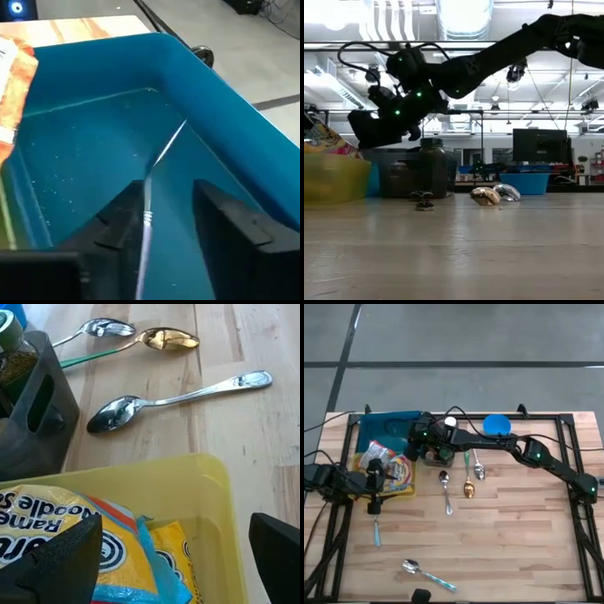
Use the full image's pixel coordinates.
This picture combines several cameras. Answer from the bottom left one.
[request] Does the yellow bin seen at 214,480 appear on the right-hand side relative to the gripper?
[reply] yes
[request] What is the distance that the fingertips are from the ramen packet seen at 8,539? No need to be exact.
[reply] Close to 0.08 metres.
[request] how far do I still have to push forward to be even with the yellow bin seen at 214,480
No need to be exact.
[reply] About 0.07 metres, forward only.
